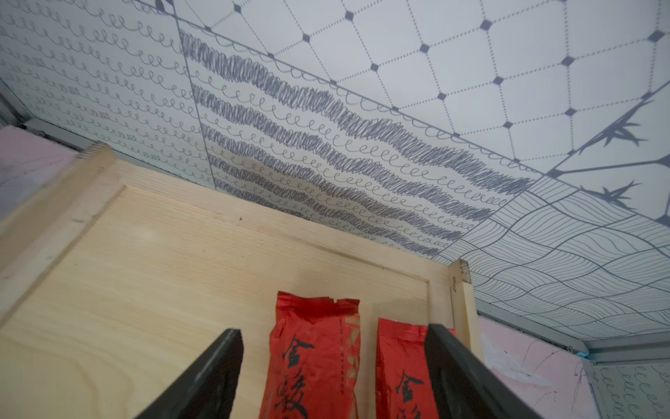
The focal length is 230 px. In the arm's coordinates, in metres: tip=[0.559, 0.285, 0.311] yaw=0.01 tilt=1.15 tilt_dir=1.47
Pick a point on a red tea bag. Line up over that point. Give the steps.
Red tea bag: at (315, 336)
Going straight down, the gripper lands at: (314, 355)
Gap right in the picture ≈ 0.000 m
Gap up in the picture ≈ 0.009 m
Picture right, in the arm's axes = (cos(yaw), sin(yaw)) = (cos(0.01), sin(0.01)) = (1.000, 0.010)
Picture up, in the arm's axes = (-sin(yaw), cos(yaw)) = (-0.010, 1.000)
Move = gap right · picture right + gap up · picture up = 0.000 · (1.000, 0.010) + 0.009 · (-0.010, 1.000) = (0.000, 0.009) m
New position = tip + move = (0.559, 0.285) + (0.000, 0.009) = (0.559, 0.294) m
Length of the move = √(0.000² + 0.009²) = 0.009 m
Lined up to begin with (within 0.02 m)? 0.009 < 0.02, so yes
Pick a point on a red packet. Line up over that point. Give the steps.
Red packet: at (403, 393)
Going straight down, the gripper lands at: (314, 355)
Gap right in the picture ≈ 0.054 m
Gap up in the picture ≈ -0.015 m
Picture right, in the arm's axes = (cos(yaw), sin(yaw)) = (cos(0.01), sin(0.01)) = (1.000, 0.010)
Picture up, in the arm's axes = (-sin(yaw), cos(yaw)) = (-0.010, 1.000)
Move = gap right · picture right + gap up · picture up = 0.054 · (1.000, 0.010) + (-0.015) · (-0.010, 1.000) = (0.054, -0.014) m
New position = tip + move = (0.559, 0.285) + (0.054, -0.014) = (0.613, 0.271) m
Length of the move = √(0.054² + (-0.014)²) = 0.056 m
Lined up to begin with (within 0.02 m)? 0.056 ≥ 0.02, so no
